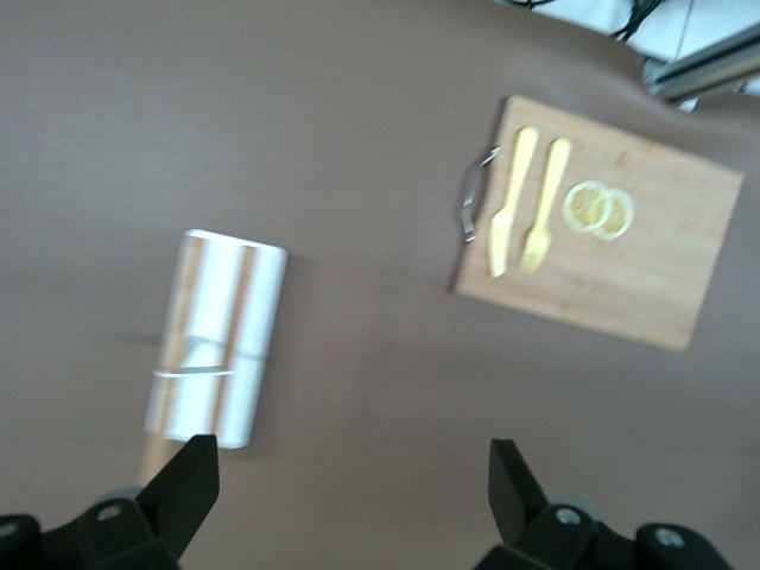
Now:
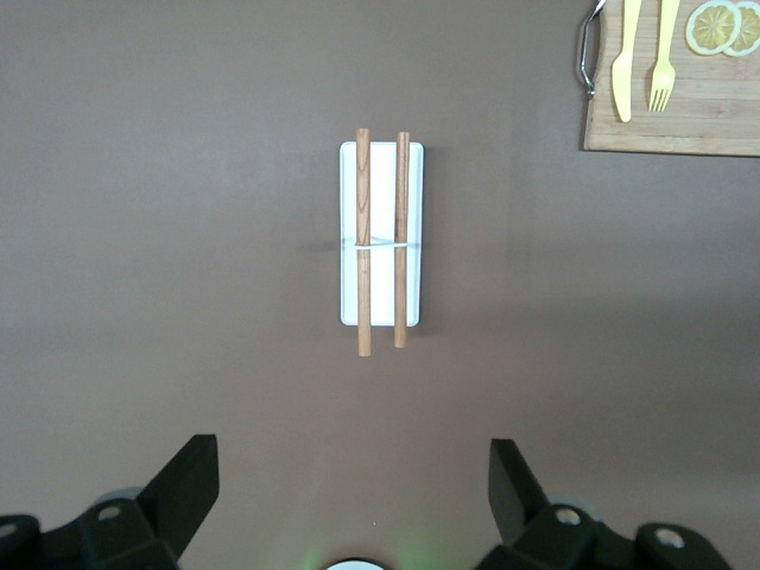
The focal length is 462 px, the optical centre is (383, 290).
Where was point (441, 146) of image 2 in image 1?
[305, 257]
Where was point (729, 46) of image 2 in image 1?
[598, 228]
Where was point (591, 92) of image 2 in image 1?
[469, 238]
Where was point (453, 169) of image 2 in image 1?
[314, 283]
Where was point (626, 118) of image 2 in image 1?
[498, 272]
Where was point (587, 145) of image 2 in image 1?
[456, 289]
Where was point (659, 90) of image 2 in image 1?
[532, 253]
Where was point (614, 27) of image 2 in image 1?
[500, 182]
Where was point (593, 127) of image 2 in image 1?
[465, 273]
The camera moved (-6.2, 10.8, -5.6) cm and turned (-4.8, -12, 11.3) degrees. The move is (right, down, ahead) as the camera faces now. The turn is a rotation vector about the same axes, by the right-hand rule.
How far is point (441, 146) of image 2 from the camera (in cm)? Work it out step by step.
Match in image 1: (305, 257)
Lens distortion: small
Corrected for the turn = (305, 257) rotated by (4.8, 12, -11.3) degrees = (393, 225)
Shift in y = 225 - 146 = 79 px
Pixels from centre = 225 - 290 = -65 px
Depth = (focal length * move down - pixels from centre * move ahead) / shift = (462 * 10.8 - (-65) * (-5.6)) / 79 = (4989.6 - 364) / 79 = 4625.6 / 79 = 58.6 cm
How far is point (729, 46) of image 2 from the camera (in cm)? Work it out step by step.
Match in image 1: (598, 228)
Lens distortion: small
Corrected for the turn = (598, 228) rotated by (4.8, 12, -11.3) degrees = (712, 119)
Shift in y = 119 - 46 = 73 px
Pixels from centre = 119 - 290 = -171 px
Depth = (focal length * move down - pixels from centre * move ahead) / shift = (462 * 10.8 - (-171) * (-5.6)) / 73 = (4989.6 - 957.6) / 73 = 4032 / 73 = 55.2 cm
